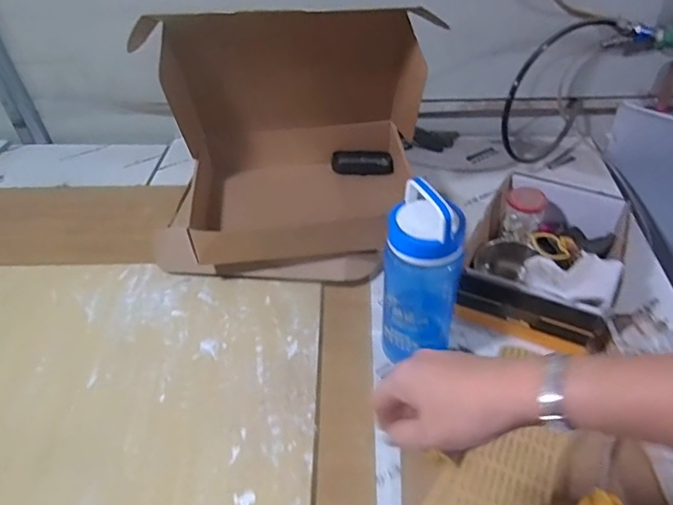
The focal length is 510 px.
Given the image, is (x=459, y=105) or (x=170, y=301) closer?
(x=170, y=301)

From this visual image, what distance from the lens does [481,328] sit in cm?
83.4

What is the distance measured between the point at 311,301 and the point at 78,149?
81.3 cm

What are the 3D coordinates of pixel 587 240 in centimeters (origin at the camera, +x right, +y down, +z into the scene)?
(47.1, -2.2, 95.8)

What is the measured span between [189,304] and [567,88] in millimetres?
938

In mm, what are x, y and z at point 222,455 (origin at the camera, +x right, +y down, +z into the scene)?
(-149, 265, 670)

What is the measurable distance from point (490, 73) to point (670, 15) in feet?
1.178

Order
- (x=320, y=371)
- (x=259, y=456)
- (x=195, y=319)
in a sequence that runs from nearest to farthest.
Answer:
(x=259, y=456), (x=320, y=371), (x=195, y=319)

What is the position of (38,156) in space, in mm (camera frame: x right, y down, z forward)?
(-730, -235, 1263)

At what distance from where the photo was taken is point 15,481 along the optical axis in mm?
664

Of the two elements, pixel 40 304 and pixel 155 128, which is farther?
pixel 155 128

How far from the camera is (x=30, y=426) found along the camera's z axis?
28.35 inches

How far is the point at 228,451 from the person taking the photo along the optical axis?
0.675 meters

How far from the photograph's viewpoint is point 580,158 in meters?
1.172

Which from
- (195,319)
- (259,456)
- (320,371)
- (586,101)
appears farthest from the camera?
(586,101)

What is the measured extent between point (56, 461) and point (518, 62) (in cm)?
111.6

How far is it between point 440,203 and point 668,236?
1006 mm

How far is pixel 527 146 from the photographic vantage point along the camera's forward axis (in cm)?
121.3

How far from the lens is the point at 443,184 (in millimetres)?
1127

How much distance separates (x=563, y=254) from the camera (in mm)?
822

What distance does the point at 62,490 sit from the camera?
64.6 centimetres

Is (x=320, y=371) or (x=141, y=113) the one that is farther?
(x=141, y=113)

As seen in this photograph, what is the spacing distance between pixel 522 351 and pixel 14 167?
119.5 centimetres
